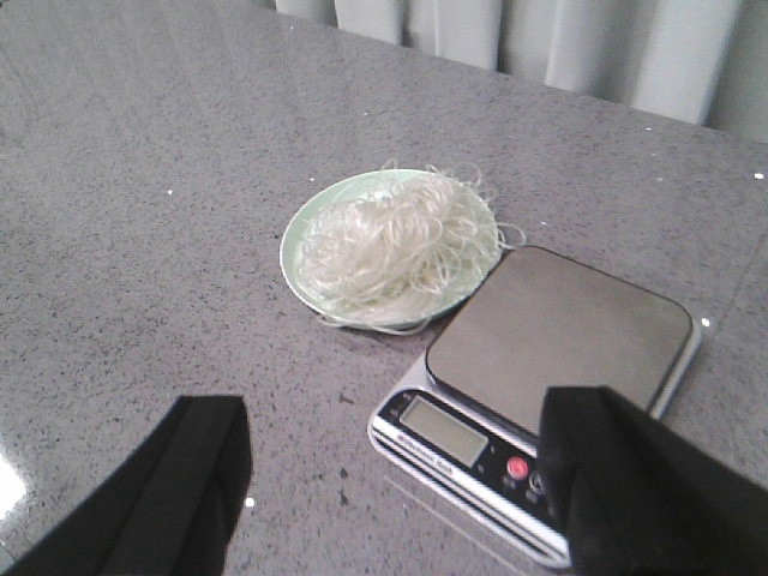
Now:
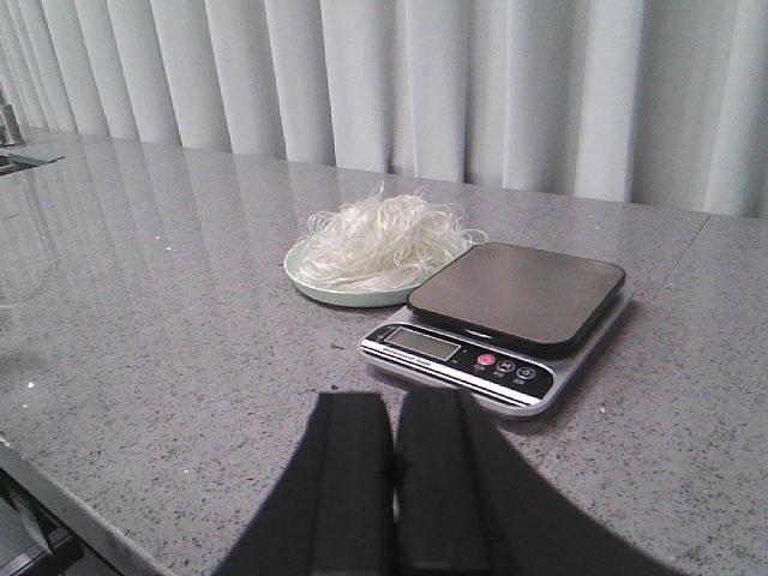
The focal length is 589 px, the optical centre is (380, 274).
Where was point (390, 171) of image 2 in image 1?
[405, 41]
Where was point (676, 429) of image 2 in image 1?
hidden
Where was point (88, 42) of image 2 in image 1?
out of view
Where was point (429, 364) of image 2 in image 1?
[450, 470]
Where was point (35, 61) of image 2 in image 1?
out of view
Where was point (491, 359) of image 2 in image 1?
[523, 468]
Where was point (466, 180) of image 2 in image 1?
[500, 66]
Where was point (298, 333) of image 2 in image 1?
[301, 370]
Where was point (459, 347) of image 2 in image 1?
[485, 441]
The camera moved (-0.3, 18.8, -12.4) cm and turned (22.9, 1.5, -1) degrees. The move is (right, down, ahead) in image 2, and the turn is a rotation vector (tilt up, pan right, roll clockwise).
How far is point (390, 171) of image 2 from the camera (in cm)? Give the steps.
In image 1: (405, 41)
Lens distortion: small
Without the rotation = (405, 41) rotated by (-22.9, -1.5, 1) degrees = (390, 288)
Parallax in y = 288 - 171 = 117 px
Pixels from centre = 288 - 274 = 14 px
Depth = (focal length · move down - pixels from centre · move ahead) / parallax = (589 · 18.8 - 14 · (-12.4)) / 117 = (11073.2 - (-173.6)) / 117 = 11246.8 / 117 = 96.1 cm
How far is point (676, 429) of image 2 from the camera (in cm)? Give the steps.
In image 1: hidden, so can't triangulate
Depth ≈ 36.4 cm
